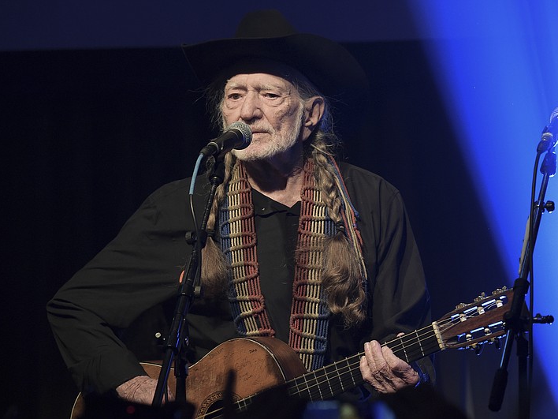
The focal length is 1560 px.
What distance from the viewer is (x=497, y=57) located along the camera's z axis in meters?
8.58

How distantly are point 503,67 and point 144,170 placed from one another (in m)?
2.53

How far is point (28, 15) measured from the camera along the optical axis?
31.1ft

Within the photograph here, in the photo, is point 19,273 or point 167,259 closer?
point 167,259

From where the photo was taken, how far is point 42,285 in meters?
9.87

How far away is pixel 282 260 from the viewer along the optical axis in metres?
7.76

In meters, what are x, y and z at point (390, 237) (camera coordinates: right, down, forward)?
(0.55, 0.14, 7.65)

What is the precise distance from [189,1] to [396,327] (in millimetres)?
3169

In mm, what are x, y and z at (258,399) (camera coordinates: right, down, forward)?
(-60, 549, 4504)

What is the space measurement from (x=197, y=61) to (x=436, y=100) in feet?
5.51

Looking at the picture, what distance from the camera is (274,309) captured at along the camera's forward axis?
759 cm

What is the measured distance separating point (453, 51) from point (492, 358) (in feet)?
6.55

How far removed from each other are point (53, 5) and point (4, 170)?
1116 mm

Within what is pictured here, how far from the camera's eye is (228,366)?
6.68 metres

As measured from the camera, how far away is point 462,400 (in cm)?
970

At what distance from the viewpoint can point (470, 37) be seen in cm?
868

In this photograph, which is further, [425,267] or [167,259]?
[425,267]

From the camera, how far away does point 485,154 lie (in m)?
8.73

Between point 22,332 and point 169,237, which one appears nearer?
point 169,237

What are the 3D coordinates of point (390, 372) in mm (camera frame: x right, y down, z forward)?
(467, 680, 6517)

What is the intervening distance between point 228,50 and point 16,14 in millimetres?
2148
